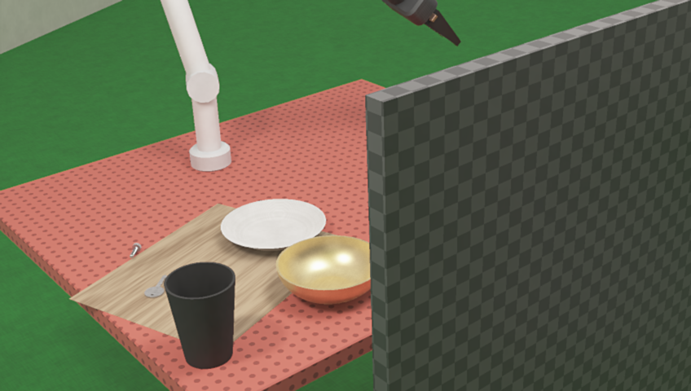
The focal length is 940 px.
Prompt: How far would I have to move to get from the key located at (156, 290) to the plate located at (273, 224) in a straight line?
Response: roughly 0.25 meters

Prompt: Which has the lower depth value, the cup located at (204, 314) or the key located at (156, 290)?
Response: the cup

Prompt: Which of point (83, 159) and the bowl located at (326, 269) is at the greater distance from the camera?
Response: point (83, 159)

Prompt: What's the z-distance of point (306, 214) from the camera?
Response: roughly 1.52 meters

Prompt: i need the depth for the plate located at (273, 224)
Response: roughly 1.52 meters

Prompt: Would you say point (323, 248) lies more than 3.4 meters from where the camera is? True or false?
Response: false

